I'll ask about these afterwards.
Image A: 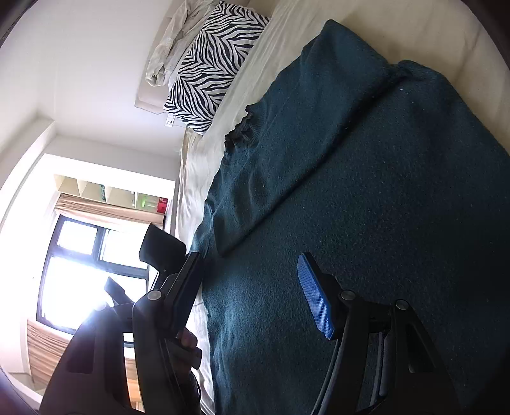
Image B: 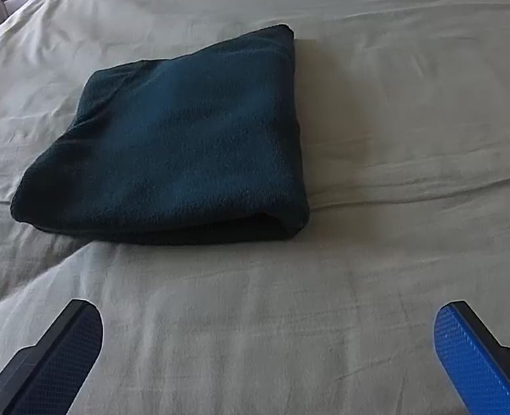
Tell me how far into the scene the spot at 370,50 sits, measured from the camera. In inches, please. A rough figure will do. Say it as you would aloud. Nineteen inches
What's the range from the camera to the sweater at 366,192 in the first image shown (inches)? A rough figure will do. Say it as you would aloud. Five inches
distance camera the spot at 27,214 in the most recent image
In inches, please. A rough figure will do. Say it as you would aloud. Twelve inches
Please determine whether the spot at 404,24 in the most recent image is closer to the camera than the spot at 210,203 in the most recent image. Nope
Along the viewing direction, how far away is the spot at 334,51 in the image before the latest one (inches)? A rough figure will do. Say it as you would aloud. Six inches
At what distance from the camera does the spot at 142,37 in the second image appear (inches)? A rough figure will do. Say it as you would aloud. Twenty-three inches
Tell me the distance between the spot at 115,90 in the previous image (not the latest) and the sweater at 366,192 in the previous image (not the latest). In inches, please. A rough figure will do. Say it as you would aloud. Ninety-five inches
